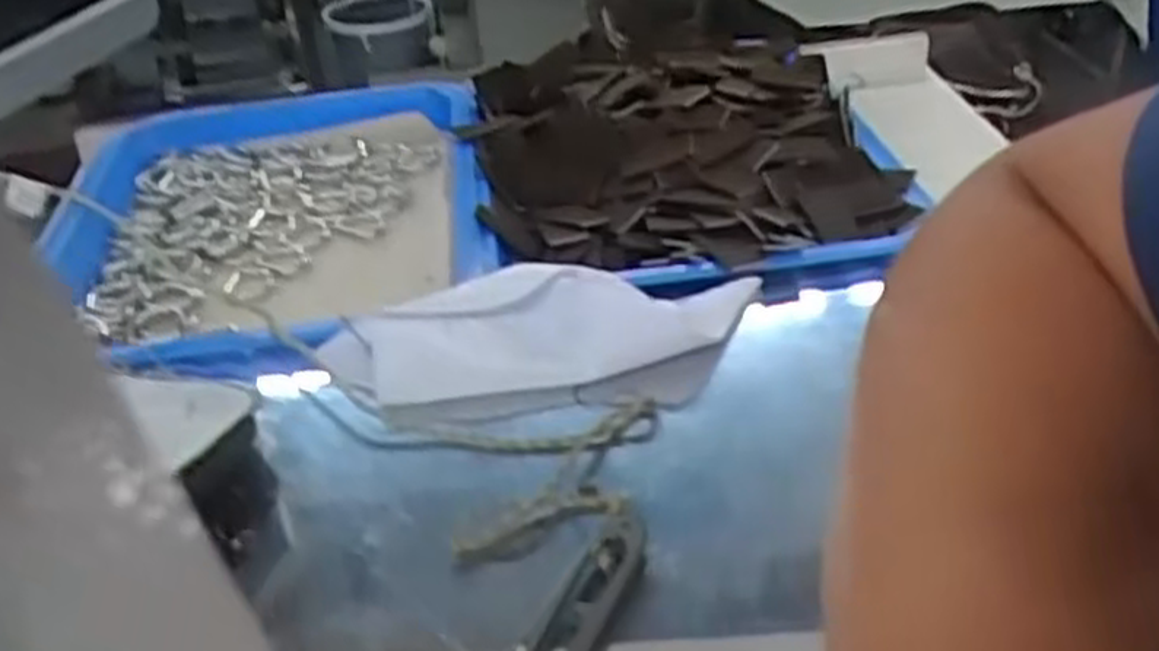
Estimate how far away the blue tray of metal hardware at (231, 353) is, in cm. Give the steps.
Opposite edges: (51, 265), (485, 181)
True size ≈ 23.3 cm
Size in pixels = √((485 − 51)² + (265 − 181)²) = 442 px
Focal length ≈ 1130 px
Depth = focal length × true size / size in pixels = 1130 × 23.3 / 442 = 59.6 cm
